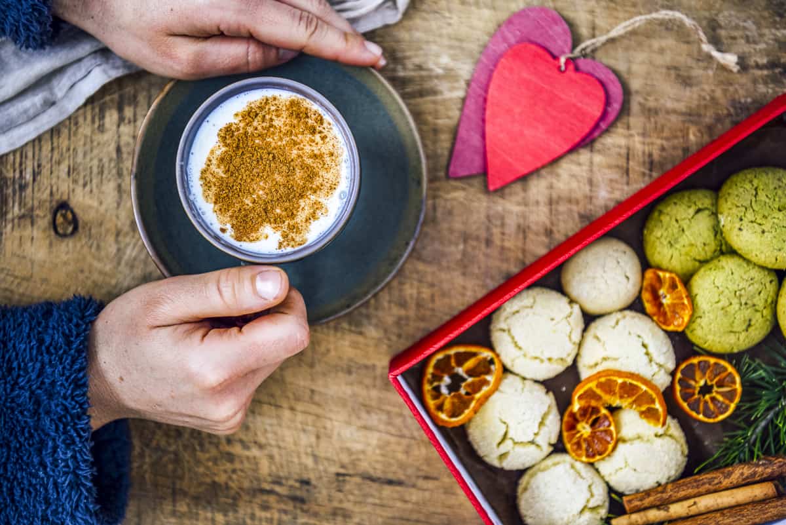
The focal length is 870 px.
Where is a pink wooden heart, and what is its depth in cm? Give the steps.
Location: (496, 46)
Opposite edges: (448, 169), (570, 38)
Apparent span = sqrt((570 - 448)**2 + (169 - 38)**2) = 179 px
True span ~ 9.8 cm
Depth = focal length * true span / apparent span = 870 * 9.8 / 179 = 47.6 cm
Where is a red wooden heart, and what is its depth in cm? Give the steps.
Location: (536, 113)
Opposite edges: (488, 188), (569, 60)
Apparent span = sqrt((569 - 488)**2 + (188 - 60)**2) = 151 px
True span ~ 8.2 cm
Depth = focal length * true span / apparent span = 870 * 8.2 / 151 = 47.2 cm
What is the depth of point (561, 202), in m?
0.483
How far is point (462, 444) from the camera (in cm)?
45.9
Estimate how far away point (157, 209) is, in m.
0.443
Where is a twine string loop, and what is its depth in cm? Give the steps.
Location: (643, 19)
Opposite edges: (561, 56), (735, 56)
Apparent span = 735 - 561 = 174 px
True span ~ 9.6 cm
Depth = focal length * true span / apparent span = 870 * 9.6 / 174 = 48.0 cm
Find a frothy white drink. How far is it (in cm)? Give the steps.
Location: (211, 141)
Opposite edges: (196, 133), (331, 225)
Apparent span = sqrt((331 - 196)**2 + (225 - 133)**2) = 163 px
True span ~ 8.0 cm
Depth = focal length * true span / apparent span = 870 * 8.0 / 163 = 42.7 cm
